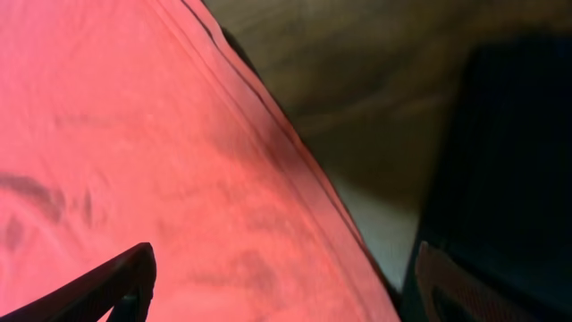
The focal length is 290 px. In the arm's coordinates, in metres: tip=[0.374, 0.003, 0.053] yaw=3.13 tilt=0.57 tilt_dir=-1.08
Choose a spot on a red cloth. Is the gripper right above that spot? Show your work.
Red cloth: pixel (133, 161)
Spot straight below the gripper: (319, 232)
Gap right in the image ≈ -0.126 m
Gap up in the image ≈ 0.041 m
Image right, in the arm's axes = (cos(yaw), sin(yaw)) = (cos(3.13), sin(3.13)) = (-1.000, 0.012)
Image up, in the arm's axes = (-sin(yaw), cos(yaw)) = (-0.012, -1.000)
Move = gap right * image right + gap up * image up = -0.126 * (-1.000, 0.012) + 0.041 * (-0.012, -1.000) = (0.126, -0.043) m
New position = tip + move = (0.374, 0.003) + (0.126, -0.043) = (0.500, -0.040) m
Distance to move = sqrt(0.126^2 + (-0.043)^2) = 0.133 m
Lined up (within 0.02 m)? 0.133 >= 0.02, so no
